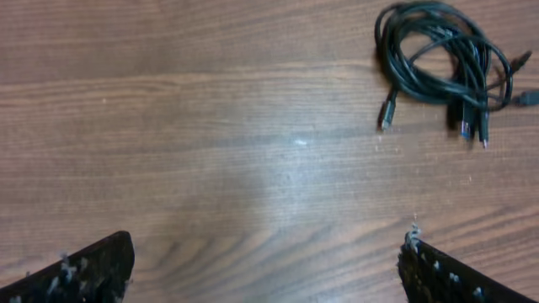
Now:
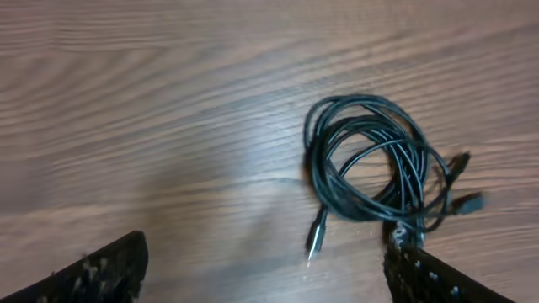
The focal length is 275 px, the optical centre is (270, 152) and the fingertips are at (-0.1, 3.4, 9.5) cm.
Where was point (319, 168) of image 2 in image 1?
[392, 53]
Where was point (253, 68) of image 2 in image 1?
out of view
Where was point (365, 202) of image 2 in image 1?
[435, 80]
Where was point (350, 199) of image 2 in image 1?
[421, 78]
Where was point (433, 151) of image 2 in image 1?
[494, 46]
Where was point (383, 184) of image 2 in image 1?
[446, 77]
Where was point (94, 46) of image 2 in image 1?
out of view
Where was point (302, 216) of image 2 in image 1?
[374, 97]
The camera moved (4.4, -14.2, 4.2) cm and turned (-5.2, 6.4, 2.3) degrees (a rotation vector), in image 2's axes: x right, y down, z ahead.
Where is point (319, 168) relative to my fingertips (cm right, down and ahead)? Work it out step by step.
Same point in image 1: (392, 53)
Lens distortion: small
Without the rotation = (392, 53) rotated by (5.2, -6.4, -2.3) degrees = (356, 24)
Parallax in y = 24 - 168 = -144 px
Pixels from centre = 24 - 152 = -128 px
Depth = (focal length × move down - pixels from centre × move ahead) / parallax = (275 × (-14.2) - (-128) × 4.2) / (-144) = (-3905 - (-537.6)) / (-144) = -3367.4 / (-144) = 23.4 cm
Right of the camera = (x - centre x) × depth / focal length = (319 - 270) × 23.4 / 275 = 4.2 cm
Down from the camera = (y - centre y) × depth / focal length = (168 - 152) × 23.4 / 275 = 1.4 cm
Offset = (right, down, depth) - fingertips = (4.2, 1.4, 23.4) - (-0.1, 3.4, 9.5) = (4.3, -2.0, 13.9) cm
Between the fingers? no
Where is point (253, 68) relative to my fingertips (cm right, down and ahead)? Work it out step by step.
Same point in image 1: out of view, so can't triangulate
Estimated depth ≈ 24.5 cm
Right of the camera = (x - centre x) × depth / focal length = (253 - 270) × 24.5 / 275 = -1.5 cm
Down from the camera = (y - centre y) × depth / focal length = (68 - 152) × 24.5 / 275 = -7.5 cm
Offset = (right, down, depth) - fingertips = (-1.5, -7.5, 24.5) - (-0.1, 3.4, 9.5) = (-1.4, -10.9, 15.0) cm
Between the fingers? no
